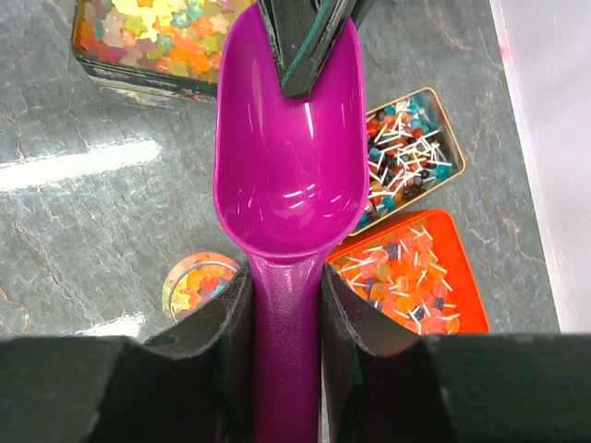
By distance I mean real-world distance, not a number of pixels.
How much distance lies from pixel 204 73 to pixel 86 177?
16.7 cm

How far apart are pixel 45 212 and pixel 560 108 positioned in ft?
2.130

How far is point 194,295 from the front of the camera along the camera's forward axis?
36.0cm

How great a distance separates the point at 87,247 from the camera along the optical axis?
363mm

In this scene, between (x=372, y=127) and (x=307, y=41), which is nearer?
(x=307, y=41)

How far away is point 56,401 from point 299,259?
0.090 m

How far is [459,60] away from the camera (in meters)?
0.515

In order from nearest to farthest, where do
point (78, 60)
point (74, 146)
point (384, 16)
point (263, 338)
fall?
point (263, 338) → point (78, 60) → point (74, 146) → point (384, 16)

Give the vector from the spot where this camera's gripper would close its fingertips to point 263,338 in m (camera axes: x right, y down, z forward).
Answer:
(-0.008, 0.016, -0.033)

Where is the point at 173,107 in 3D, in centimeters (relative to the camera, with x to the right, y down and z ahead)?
(-13.2, -12.6, 39.2)

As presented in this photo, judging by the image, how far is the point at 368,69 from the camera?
469mm

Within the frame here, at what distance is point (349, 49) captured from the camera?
14.7 centimetres

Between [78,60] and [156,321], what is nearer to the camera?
[78,60]

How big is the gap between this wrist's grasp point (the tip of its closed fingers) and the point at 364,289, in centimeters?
32.0

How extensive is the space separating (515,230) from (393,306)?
243 millimetres

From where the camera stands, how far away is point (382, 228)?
0.422m

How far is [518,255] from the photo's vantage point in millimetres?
540

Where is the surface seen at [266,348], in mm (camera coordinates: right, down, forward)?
(-9, 40, 115)

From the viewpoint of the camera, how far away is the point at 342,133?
0.493 feet

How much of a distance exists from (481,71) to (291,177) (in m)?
0.506

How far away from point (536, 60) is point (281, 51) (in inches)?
20.56

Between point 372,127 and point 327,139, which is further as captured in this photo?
point 372,127

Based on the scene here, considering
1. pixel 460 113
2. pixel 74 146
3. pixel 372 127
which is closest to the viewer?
pixel 74 146

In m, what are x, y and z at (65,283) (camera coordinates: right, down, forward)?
(-0.228, 0.061, 0.356)

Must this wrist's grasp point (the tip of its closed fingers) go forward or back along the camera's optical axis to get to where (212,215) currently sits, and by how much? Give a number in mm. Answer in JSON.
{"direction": "forward", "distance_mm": 253}

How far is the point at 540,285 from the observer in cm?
55.2

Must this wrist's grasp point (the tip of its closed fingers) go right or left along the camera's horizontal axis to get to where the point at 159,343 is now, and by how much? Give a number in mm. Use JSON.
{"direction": "left", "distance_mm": 25}
